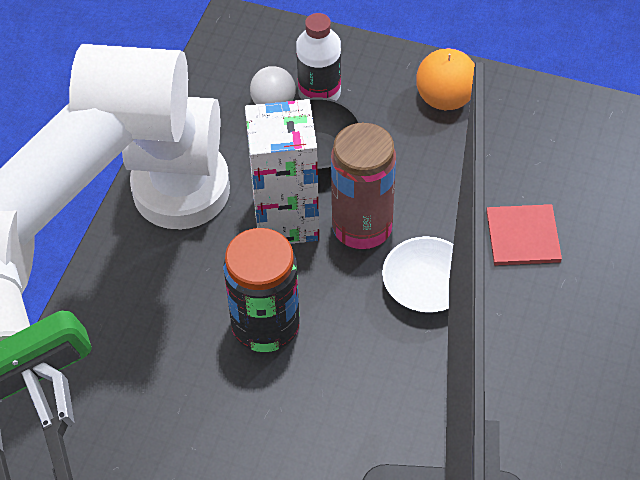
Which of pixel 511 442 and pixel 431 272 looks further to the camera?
pixel 431 272

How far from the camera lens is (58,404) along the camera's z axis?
1110 millimetres

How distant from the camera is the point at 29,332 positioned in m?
1.143

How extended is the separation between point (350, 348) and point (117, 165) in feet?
4.618

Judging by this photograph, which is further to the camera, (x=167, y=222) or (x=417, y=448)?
(x=167, y=222)

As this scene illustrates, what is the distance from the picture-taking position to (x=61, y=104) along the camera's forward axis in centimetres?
287.1

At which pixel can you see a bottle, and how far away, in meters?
(318,59), 1.599 meters

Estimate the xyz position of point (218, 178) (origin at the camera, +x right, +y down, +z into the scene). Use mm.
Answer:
(-120, -72, 1564)

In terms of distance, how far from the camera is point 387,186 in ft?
4.788

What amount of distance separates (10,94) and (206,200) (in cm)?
147.3

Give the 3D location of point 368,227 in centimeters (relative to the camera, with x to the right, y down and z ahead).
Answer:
(5.5, -1.4, 150.5)

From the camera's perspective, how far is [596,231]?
1556 mm

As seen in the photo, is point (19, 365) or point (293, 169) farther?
point (293, 169)

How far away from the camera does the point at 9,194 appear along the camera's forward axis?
123.1 centimetres

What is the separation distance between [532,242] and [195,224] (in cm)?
39.4

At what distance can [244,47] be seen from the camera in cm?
173.0

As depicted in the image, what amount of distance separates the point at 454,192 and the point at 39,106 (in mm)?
1508

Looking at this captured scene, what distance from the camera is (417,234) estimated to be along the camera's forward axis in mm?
1557
